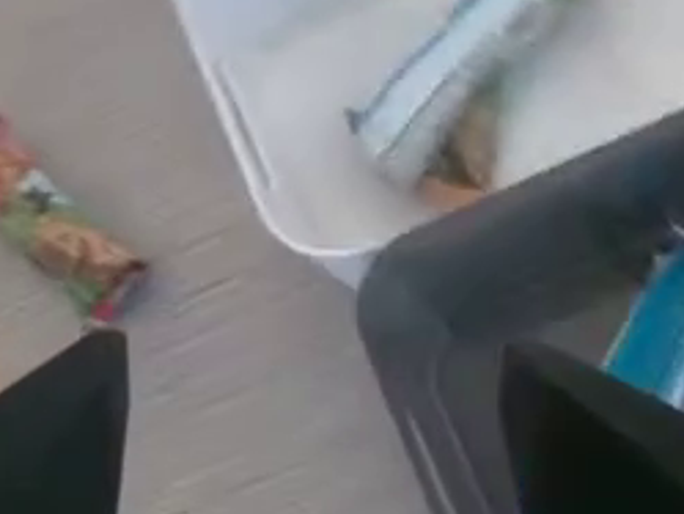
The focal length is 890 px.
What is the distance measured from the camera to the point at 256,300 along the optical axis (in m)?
0.34

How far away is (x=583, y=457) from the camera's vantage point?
90 mm

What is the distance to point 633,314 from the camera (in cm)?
28.9

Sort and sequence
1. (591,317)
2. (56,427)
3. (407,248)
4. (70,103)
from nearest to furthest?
(56,427) → (407,248) → (591,317) → (70,103)

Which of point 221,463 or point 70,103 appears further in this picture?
point 70,103

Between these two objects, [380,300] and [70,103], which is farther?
[70,103]

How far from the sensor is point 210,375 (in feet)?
1.10

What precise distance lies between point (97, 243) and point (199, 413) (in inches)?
3.07

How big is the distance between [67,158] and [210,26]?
93 millimetres

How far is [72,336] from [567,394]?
11.48 inches

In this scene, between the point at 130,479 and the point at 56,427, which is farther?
the point at 130,479

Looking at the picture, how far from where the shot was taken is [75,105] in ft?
1.28

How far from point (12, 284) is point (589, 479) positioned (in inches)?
12.68

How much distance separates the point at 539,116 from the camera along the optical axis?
0.34m

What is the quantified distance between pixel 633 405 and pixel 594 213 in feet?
0.71

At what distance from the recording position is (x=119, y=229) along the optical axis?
0.36 meters

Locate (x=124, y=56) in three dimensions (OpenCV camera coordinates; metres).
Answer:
(-0.098, -0.090, 0.393)

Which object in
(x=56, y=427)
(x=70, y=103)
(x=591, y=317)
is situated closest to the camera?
(x=56, y=427)

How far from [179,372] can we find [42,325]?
0.07m

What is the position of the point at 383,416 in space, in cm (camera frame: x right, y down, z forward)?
(1.3, 5.6, 31.9)

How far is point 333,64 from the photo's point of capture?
36.7 cm

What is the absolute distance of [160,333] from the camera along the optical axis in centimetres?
34.5

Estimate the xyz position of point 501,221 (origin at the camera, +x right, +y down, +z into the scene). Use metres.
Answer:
(0.046, -0.011, 0.271)
